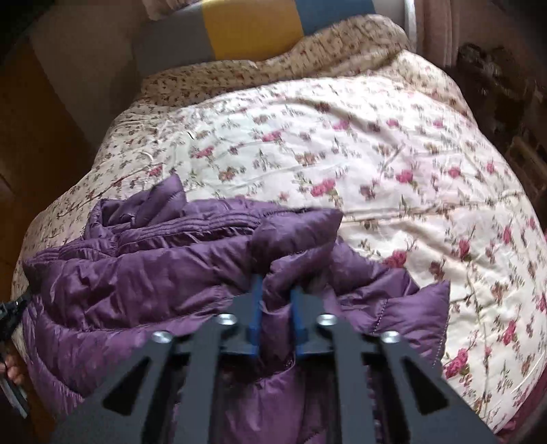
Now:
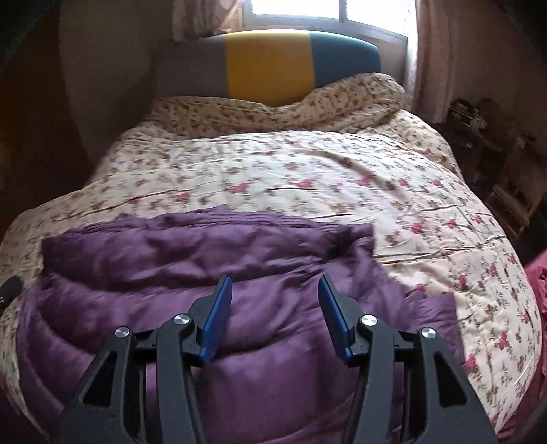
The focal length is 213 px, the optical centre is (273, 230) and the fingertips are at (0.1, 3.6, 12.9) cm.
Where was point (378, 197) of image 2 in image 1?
[358, 142]
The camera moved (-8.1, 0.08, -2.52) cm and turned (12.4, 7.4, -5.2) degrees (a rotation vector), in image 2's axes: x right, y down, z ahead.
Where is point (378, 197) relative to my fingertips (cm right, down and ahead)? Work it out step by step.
In image 1: (358, 142)
Lens distortion: noticeable, but triangulation still works here
Corrected for the turn = (358, 142) rotated by (-12.4, -7.4, 5.2) degrees = (328, 201)
Parallax in x = 328 - 378 = -50 px
Pixels from centre = 328 - 273 = 55 px
Depth = (focal length × move right - pixels from centre × move ahead) / parallax = (213 × (-8.1) - 55 × (-2.52)) / (-50) = (-1725.3 - (-138.6)) / (-50) = -1586.7 / (-50) = 31.7 cm
Right of the camera ≈ 17.2 cm
Down from the camera ≈ -5.4 cm
From the fingertips = (right, down, depth) - fingertips = (17.2, -5.4, 31.7) - (0.1, 3.6, 12.9) = (17.1, -9.0, 18.8) cm
Is that point where the fingertips would close? no
